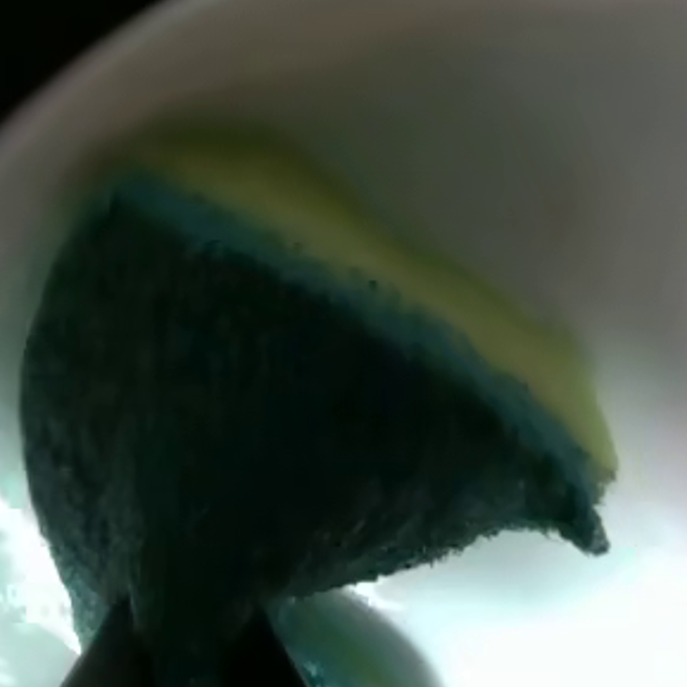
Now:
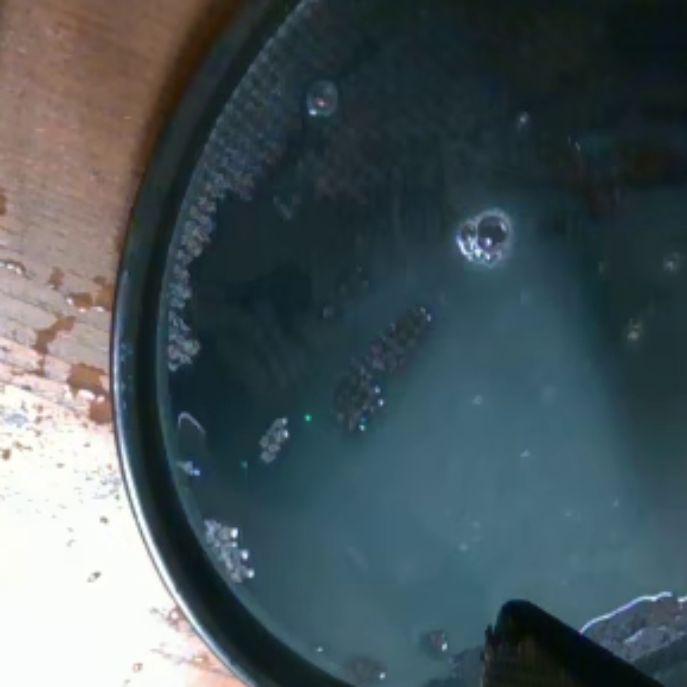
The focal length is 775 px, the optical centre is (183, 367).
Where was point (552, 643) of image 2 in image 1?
on the gripper
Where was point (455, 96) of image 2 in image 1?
out of view
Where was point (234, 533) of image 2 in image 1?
out of view
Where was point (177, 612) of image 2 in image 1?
out of view
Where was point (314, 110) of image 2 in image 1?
out of view
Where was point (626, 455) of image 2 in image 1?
out of view
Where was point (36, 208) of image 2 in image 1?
out of view
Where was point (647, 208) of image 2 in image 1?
out of view
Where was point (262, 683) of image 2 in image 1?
out of view
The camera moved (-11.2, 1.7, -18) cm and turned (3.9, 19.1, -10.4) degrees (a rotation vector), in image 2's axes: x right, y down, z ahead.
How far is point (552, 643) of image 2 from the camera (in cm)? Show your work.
In image 1: it moves with the camera, so can't triangulate
Depth by eye ≈ 7.9 cm
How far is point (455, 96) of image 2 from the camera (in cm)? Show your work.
In image 1: out of view, so can't triangulate
Depth by eye ≈ 25.2 cm
